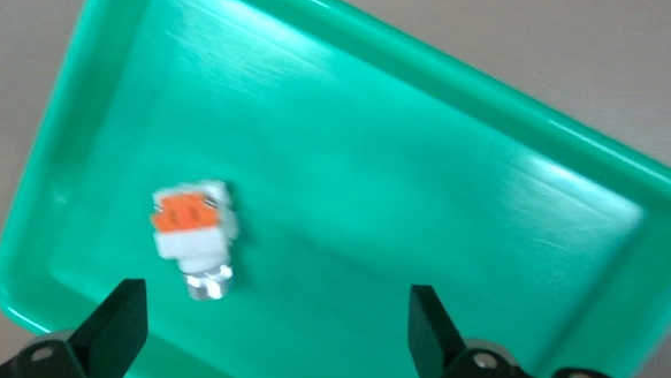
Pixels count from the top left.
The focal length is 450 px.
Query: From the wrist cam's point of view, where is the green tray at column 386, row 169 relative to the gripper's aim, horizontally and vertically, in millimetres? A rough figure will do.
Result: 54 mm right / 39 mm up
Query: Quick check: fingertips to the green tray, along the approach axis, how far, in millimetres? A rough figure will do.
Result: ~86 mm
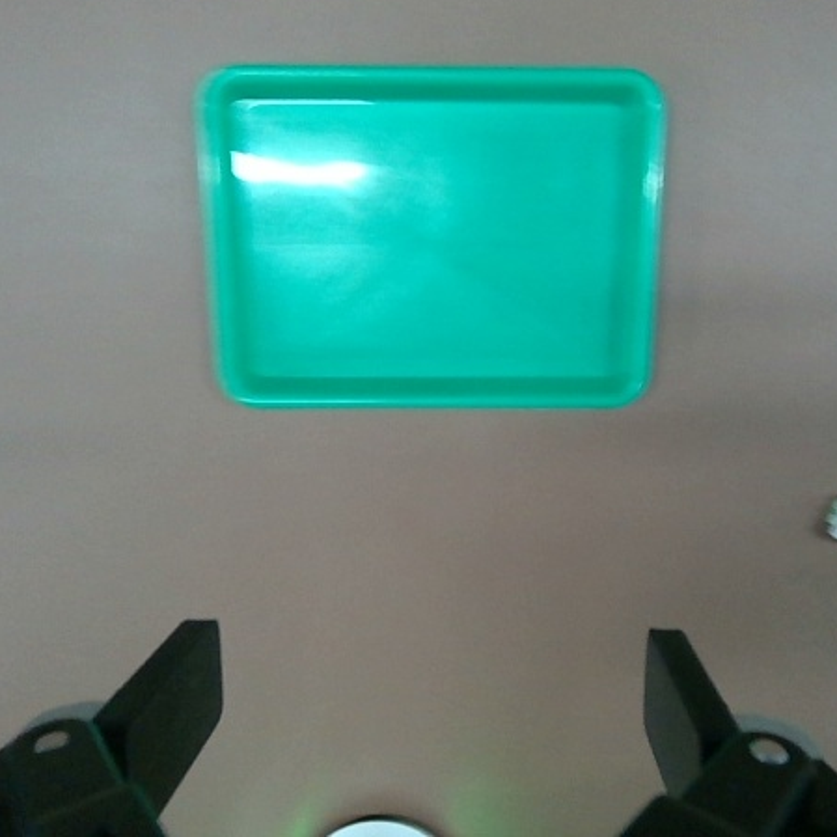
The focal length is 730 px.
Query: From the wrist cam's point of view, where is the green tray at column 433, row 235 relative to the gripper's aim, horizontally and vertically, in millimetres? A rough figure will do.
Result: 26 mm left / 153 mm up
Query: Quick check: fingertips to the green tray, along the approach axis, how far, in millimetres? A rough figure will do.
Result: ~417 mm
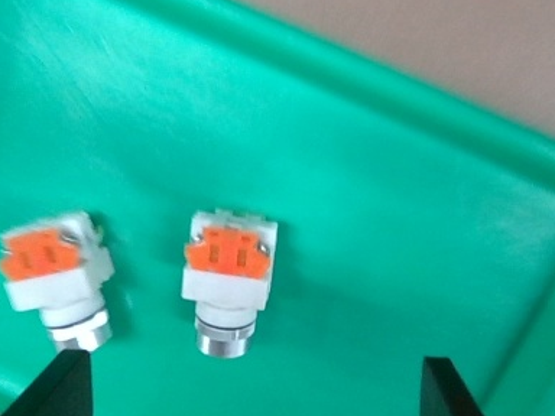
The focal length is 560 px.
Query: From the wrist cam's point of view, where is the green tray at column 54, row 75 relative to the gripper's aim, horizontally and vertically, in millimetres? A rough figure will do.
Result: 98 mm left / 100 mm up
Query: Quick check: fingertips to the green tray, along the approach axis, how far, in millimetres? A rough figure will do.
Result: ~98 mm
